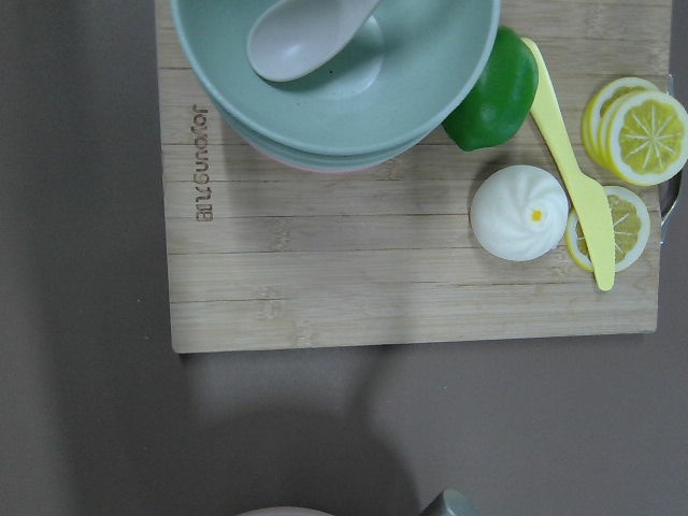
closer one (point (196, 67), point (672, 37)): Point (196, 67).
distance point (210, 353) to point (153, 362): 0.038 m.
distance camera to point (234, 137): 0.307 m.
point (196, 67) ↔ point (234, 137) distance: 0.112 m.
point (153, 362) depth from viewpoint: 0.334 m.
